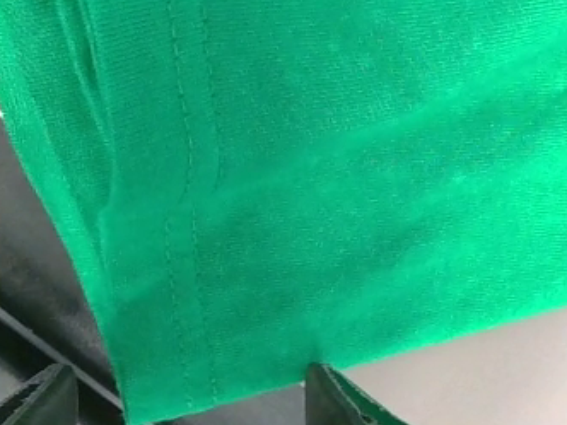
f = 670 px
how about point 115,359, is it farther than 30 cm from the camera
nope
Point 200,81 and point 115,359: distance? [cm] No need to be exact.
6
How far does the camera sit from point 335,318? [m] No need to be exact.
0.15
